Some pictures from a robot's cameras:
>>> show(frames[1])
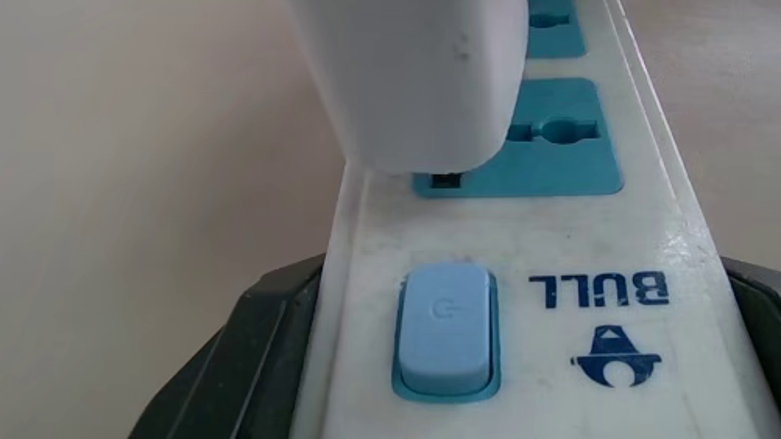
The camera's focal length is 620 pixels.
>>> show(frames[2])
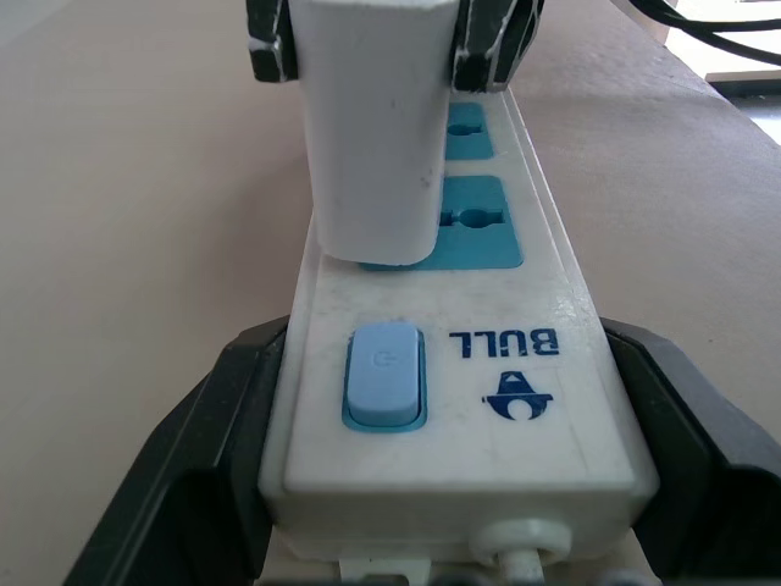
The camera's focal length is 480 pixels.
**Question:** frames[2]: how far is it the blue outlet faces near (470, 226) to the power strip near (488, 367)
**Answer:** The Euclidean distance from the blue outlet faces near (470, 226) to the power strip near (488, 367) measures 1.7 in.

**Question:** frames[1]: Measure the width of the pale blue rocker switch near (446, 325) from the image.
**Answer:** The pale blue rocker switch near (446, 325) is approximately 0.5 in in width.

